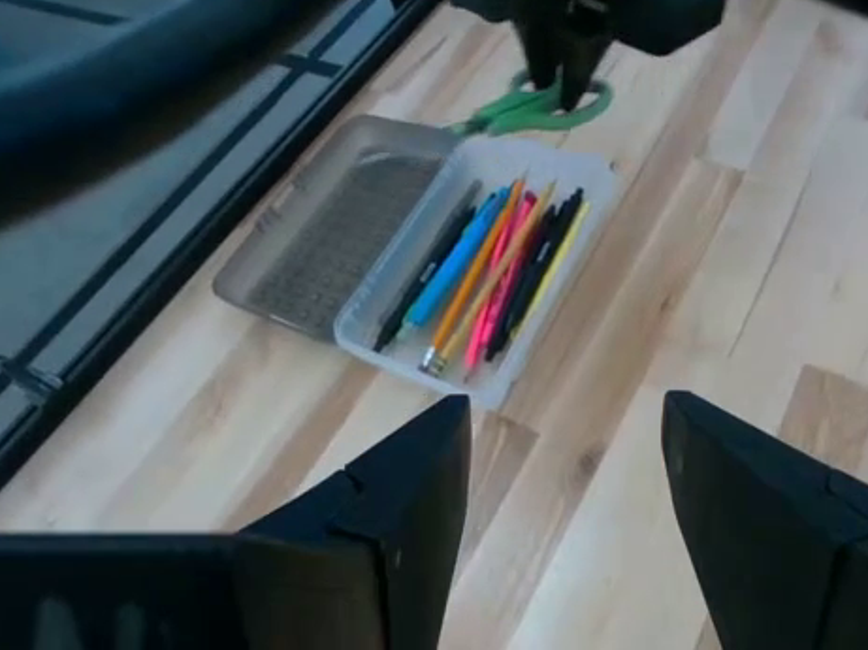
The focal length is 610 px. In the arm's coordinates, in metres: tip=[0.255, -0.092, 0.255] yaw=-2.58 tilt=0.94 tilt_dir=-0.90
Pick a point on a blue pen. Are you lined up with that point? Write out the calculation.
Blue pen: at (445, 279)
Where the gripper would land, going straight down: (611, 621)
Gap right in the image: about -0.102 m
Gap up in the image: about 0.232 m
Image right, in the arm's axes = (cos(yaw), sin(yaw)) = (cos(-2.58), sin(-2.58)) = (-0.846, -0.533)
Image up, in the arm's axes = (-sin(yaw), cos(yaw)) = (0.533, -0.846)
Move = gap right * image right + gap up * image up = -0.102 * (-0.846, -0.533) + 0.232 * (0.533, -0.846) = (0.210, -0.142) m
Target = tip + move = (0.255, -0.092) + (0.210, -0.142) = (0.465, -0.234) m
Length of the move = sqrt(0.210^2 + (-0.142)^2) = 0.254 m
Lined up (within 0.02 m)? 0.254 >= 0.02, so no
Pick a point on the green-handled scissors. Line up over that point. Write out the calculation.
Green-handled scissors: at (524, 110)
Where the gripper would land, going straight down: (611, 621)
Gap right in the image: about -0.027 m
Gap up in the image: about 0.291 m
Image right, in the arm's axes = (cos(yaw), sin(yaw)) = (cos(-2.58), sin(-2.58)) = (-0.846, -0.533)
Image up, in the arm's axes = (-sin(yaw), cos(yaw)) = (0.533, -0.846)
Move = gap right * image right + gap up * image up = -0.027 * (-0.846, -0.533) + 0.291 * (0.533, -0.846) = (0.178, -0.232) m
Target = tip + move = (0.255, -0.092) + (0.178, -0.232) = (0.433, -0.324) m
Length of the move = sqrt(0.178^2 + (-0.232)^2) = 0.292 m
Lined up before moving (within 0.02 m)? 0.292 >= 0.02, so no
